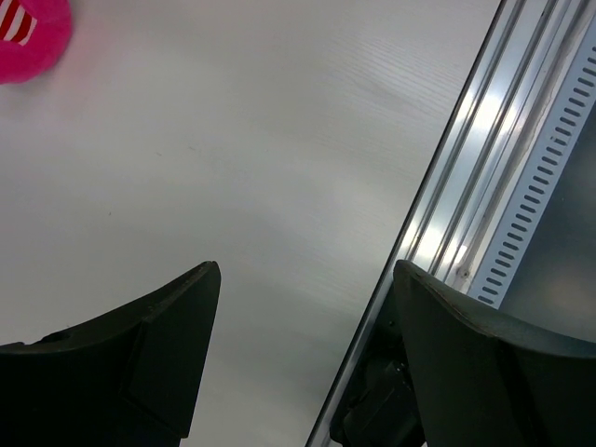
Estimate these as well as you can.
Range to the point at (363, 300)?
Options: 754 millimetres | 113 millimetres | 400 millimetres | 212 millimetres
Answer: 400 millimetres
What depth does the camera see the point at (25, 167) at?
Options: 181 millimetres | 395 millimetres
Answer: 395 millimetres
What's the camera depth reading for the point at (414, 358)?
Options: 561 millimetres | 258 millimetres | 119 millimetres
Answer: 119 millimetres
In this picture, how far from the camera is the point at (423, 376)?
Options: 110 millimetres | 172 millimetres | 267 millimetres
Answer: 110 millimetres
How long would a straight line from the point at (414, 358) to the point at (423, 376) be?
Answer: 9 millimetres
